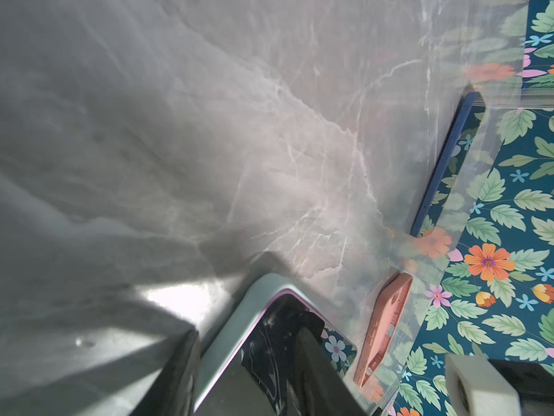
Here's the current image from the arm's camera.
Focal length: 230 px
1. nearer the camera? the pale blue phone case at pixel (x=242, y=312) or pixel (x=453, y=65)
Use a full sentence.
Of the pale blue phone case at pixel (x=242, y=312) and pixel (x=453, y=65), the one in front from the camera's view is the pale blue phone case at pixel (x=242, y=312).
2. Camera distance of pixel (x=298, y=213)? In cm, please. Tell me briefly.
Pixel (x=298, y=213) has a depth from the camera of 11.8 cm.
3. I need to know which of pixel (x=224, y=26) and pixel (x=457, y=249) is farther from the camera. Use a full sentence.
Checking pixel (x=224, y=26) against pixel (x=457, y=249), the farther from the camera turns out to be pixel (x=457, y=249).
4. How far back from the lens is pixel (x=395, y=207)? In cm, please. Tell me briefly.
From the lens, pixel (x=395, y=207) is about 21.8 cm away.
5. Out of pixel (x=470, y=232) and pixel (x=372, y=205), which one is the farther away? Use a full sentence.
Between pixel (x=470, y=232) and pixel (x=372, y=205), the one lying at greater depth is pixel (x=470, y=232).
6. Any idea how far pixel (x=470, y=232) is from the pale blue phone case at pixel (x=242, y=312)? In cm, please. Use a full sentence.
In the real scene, pixel (x=470, y=232) and the pale blue phone case at pixel (x=242, y=312) are separated by 78.4 cm, point to point.
